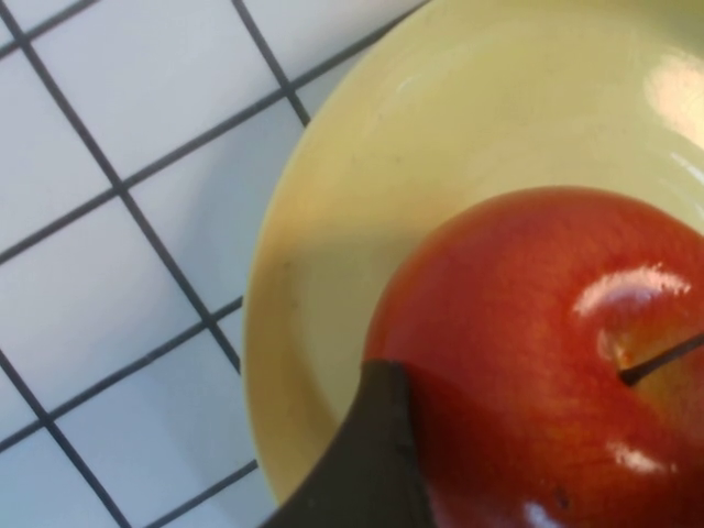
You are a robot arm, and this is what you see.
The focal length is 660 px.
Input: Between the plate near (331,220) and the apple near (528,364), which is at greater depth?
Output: the plate
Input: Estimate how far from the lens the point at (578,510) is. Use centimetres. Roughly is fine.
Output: 9 cm
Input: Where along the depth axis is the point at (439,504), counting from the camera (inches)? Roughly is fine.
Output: 4 in
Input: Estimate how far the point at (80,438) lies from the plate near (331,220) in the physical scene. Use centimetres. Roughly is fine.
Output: 10 cm
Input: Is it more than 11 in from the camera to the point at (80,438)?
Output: no
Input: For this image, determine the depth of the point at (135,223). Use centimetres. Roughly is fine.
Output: 19 cm
